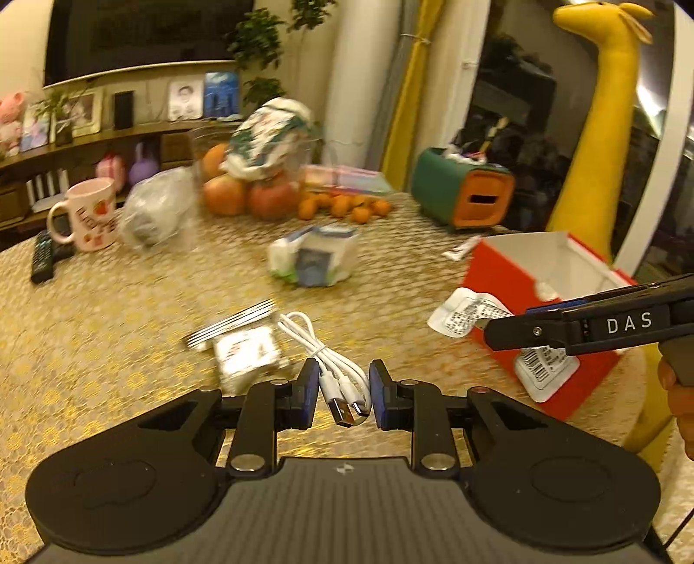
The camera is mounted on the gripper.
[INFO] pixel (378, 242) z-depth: 1.8 ft
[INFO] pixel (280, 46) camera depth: 4.5 ft
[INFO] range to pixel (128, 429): 0.2 ft
